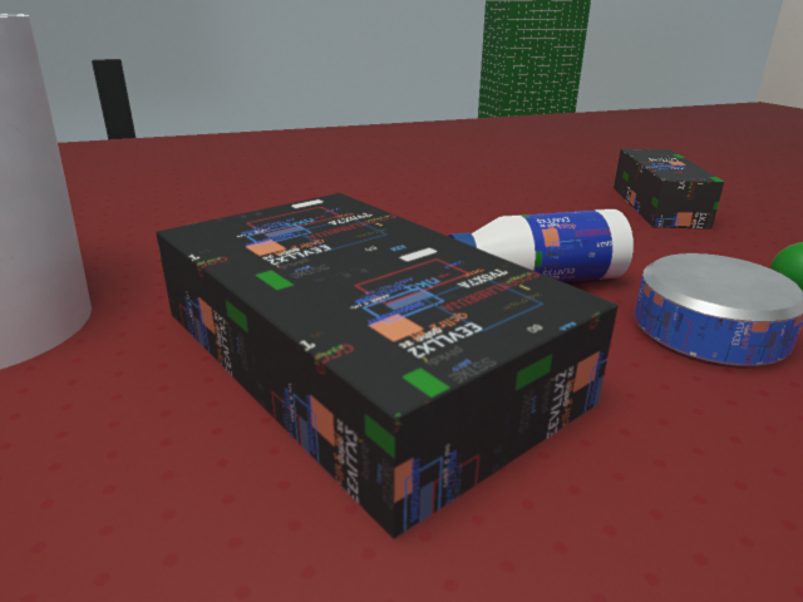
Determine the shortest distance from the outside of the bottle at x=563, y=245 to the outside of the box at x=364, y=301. About 1 inch.
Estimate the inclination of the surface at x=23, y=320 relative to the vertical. About 2 degrees.
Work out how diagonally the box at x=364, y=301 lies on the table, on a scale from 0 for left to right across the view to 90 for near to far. About 50 degrees.
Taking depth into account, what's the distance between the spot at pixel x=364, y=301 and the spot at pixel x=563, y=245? About 7 inches.
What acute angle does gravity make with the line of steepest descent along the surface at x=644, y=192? About 0 degrees.
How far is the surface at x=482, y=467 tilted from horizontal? About 90 degrees.
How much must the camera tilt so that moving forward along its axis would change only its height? About 63 degrees.
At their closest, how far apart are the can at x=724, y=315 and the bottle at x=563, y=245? About 1 inch.
